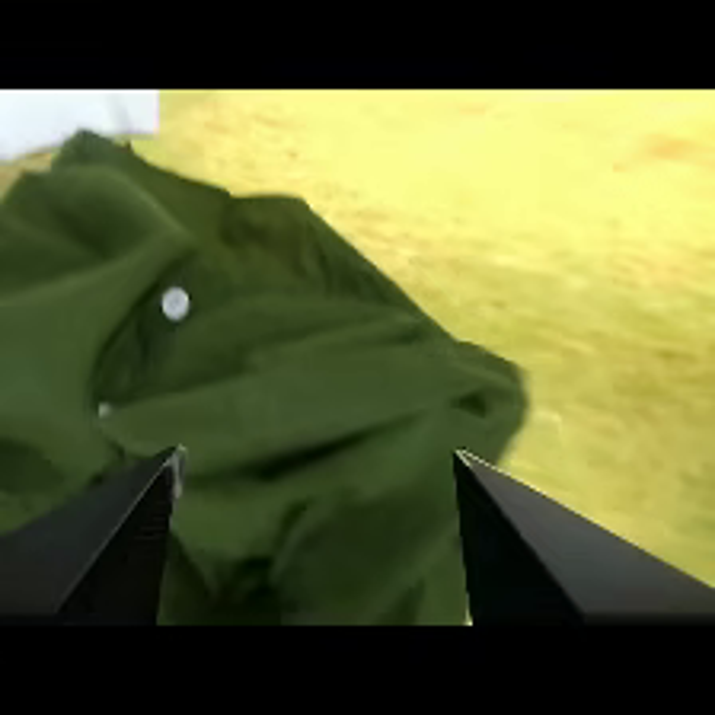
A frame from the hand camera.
> How far away from the viewer does the surface at (x=620, y=320) sit? Tell me briefly.
32.8 centimeters or so.
> distance from camera to the surface at (x=142, y=212)? Tell me briefly.
Looks like 32.2 centimeters.
> How far is the surface at (x=458, y=240) from me, looking through this camera? Tell me briefly.
Somewhere near 33.9 centimeters.
> For this image, determine the depth of the surface at (x=633, y=381). Answer in a sentence.
Its depth is about 32.9 centimeters.
> what depth is the surface at (x=553, y=205) at
Tell me briefly.
32.7 centimeters or so.
